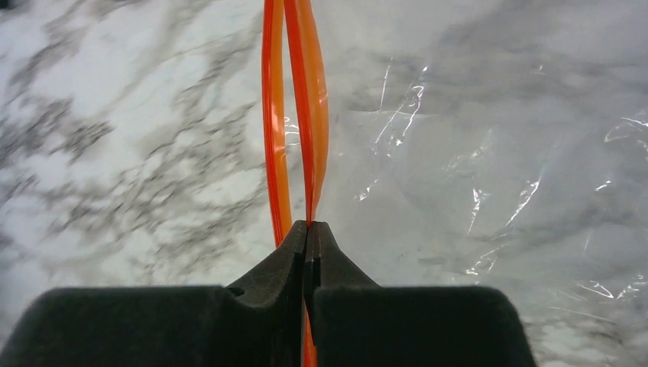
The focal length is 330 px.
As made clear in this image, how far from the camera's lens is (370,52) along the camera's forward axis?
0.25 meters

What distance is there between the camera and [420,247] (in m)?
0.26

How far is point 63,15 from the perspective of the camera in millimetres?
315

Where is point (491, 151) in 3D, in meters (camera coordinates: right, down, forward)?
(0.119, -0.025, 0.238)

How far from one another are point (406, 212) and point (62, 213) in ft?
1.19

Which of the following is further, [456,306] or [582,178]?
[582,178]

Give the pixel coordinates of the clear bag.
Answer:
(504, 153)

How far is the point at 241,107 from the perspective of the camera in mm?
283

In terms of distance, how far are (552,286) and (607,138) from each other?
110mm

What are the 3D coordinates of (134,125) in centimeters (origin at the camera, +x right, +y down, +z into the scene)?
(-18.3, -5.7, 31.3)

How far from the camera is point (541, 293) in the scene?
0.802ft

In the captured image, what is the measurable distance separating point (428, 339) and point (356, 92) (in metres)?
0.24

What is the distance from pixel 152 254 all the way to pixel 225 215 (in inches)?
3.83

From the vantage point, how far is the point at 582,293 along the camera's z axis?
23.7 centimetres

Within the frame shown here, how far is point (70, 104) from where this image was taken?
329 millimetres

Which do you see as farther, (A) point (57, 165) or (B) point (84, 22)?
(A) point (57, 165)

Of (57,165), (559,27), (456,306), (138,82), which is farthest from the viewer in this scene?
(57,165)

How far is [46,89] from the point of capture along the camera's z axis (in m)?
0.33
